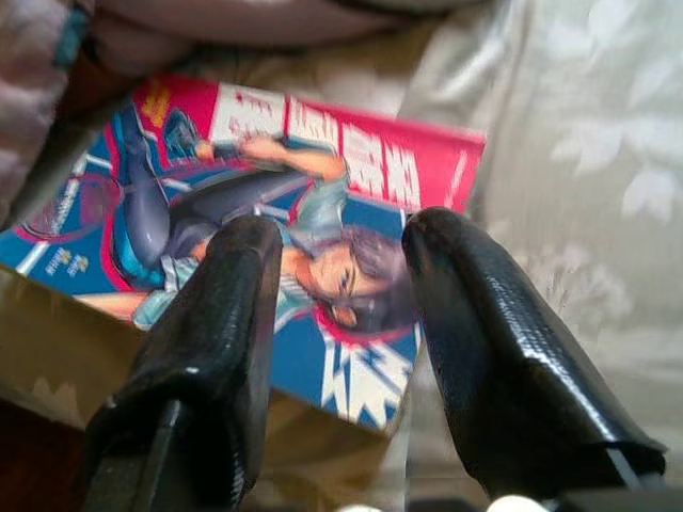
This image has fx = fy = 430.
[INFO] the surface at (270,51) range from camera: 10.5 in
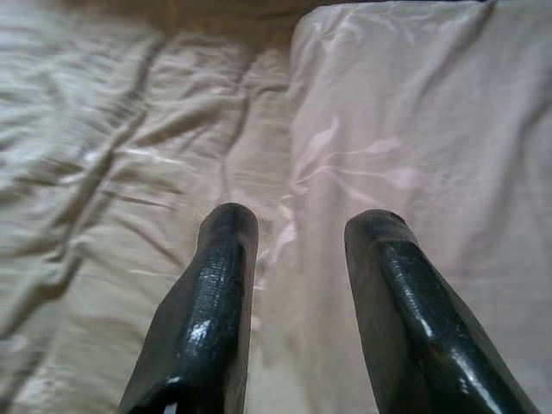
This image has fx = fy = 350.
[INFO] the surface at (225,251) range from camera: 2.8 in
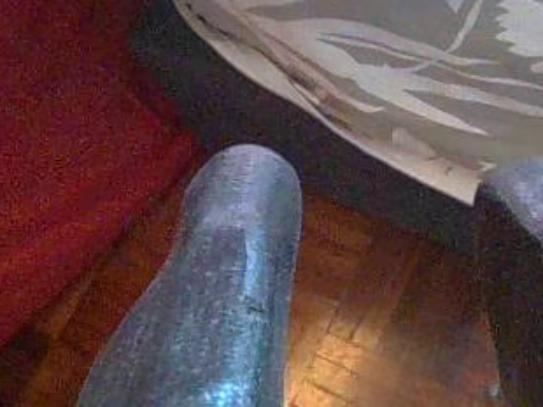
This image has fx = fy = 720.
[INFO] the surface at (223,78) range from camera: 21.3 in
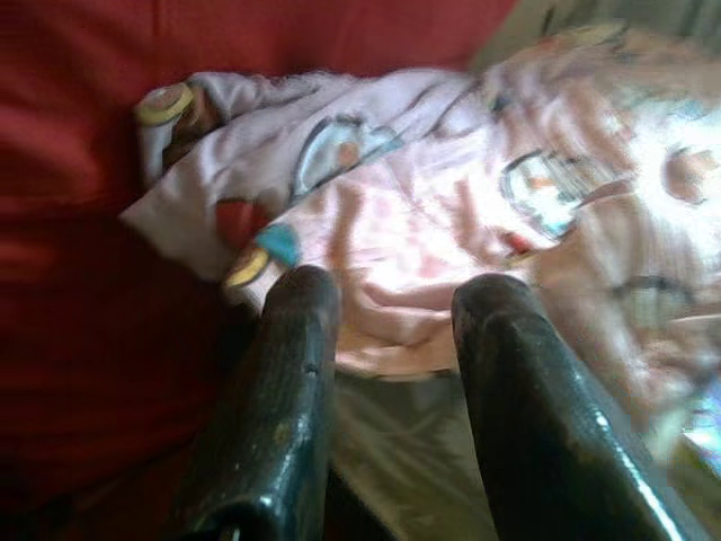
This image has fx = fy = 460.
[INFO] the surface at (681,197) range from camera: 23.3 in
